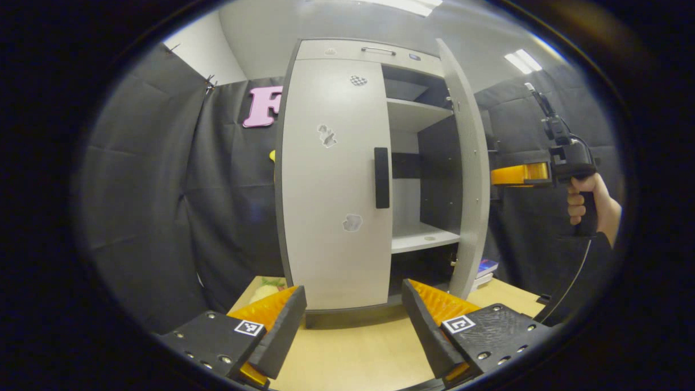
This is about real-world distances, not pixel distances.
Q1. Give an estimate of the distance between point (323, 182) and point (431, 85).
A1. ~57.6cm

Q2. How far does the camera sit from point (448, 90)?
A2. ~43.9cm

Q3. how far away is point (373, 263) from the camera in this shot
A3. ~44.7cm

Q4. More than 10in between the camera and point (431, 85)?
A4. yes

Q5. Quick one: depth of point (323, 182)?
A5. ~41.1cm

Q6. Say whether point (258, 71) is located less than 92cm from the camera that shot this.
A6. no

